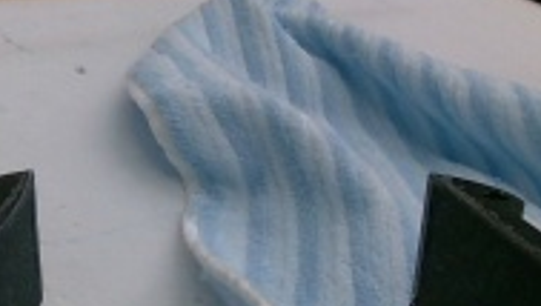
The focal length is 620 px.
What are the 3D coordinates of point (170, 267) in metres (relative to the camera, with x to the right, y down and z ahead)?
(-0.035, 0.040, 0.213)

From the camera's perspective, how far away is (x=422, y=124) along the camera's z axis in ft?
0.991

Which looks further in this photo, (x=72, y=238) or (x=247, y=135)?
(x=247, y=135)

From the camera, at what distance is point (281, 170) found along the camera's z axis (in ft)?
0.798

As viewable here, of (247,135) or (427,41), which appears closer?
(247,135)

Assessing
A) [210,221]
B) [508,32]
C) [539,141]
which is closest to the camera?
[210,221]

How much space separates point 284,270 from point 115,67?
0.534 ft

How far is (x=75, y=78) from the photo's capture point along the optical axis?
1.002 ft

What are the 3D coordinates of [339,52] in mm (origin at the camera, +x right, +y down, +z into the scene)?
(32, -49, 318)

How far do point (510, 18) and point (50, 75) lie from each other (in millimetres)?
453

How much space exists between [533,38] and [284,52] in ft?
1.108

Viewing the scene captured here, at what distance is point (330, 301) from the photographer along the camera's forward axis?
210 mm

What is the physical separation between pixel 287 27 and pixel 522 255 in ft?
0.842

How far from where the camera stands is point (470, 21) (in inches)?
22.47

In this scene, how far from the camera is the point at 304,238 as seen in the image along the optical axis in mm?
230

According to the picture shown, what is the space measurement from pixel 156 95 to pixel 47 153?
5.1 cm

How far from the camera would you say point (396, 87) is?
0.306 meters

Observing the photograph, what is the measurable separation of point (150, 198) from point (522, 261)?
0.176 metres

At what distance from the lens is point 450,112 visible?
0.970 feet

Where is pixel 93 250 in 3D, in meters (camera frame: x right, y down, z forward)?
(-0.062, 0.034, 0.208)

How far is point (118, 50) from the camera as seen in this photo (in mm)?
344

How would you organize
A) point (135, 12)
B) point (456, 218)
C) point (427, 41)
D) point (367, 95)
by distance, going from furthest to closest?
point (427, 41) → point (135, 12) → point (367, 95) → point (456, 218)

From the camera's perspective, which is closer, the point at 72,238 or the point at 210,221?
the point at 72,238
